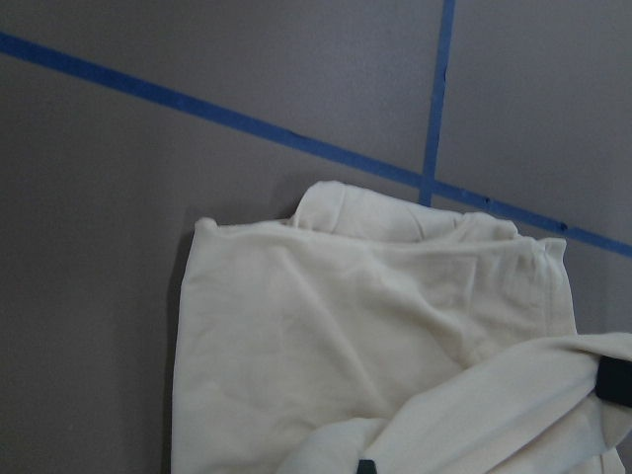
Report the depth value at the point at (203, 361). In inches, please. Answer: Roughly 9.4 in.
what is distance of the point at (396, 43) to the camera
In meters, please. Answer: Roughly 0.315 m.
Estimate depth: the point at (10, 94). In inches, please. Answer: Roughly 8.9 in.
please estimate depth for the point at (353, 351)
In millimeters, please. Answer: Roughly 266 mm.
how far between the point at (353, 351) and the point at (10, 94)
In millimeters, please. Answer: Roughly 224 mm.
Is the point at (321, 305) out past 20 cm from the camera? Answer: Yes.
